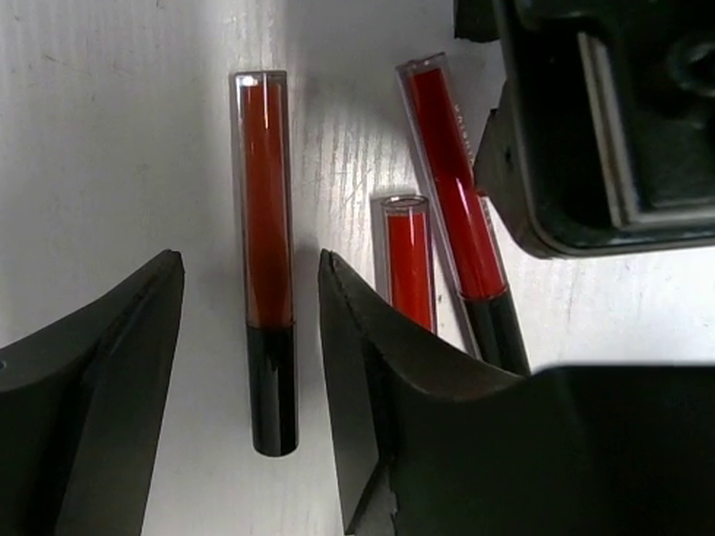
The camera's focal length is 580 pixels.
The lone tube: how wide? [m] Reply in plain English. -> My estimate is 0.013m.
Give me the range from the camera to the table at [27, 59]. [m] Reply in plain English. -> Its depth is about 0.141m.
I'd like the real length of the lone tube, please. [m] Reply in plain English. -> 0.104m end to end.
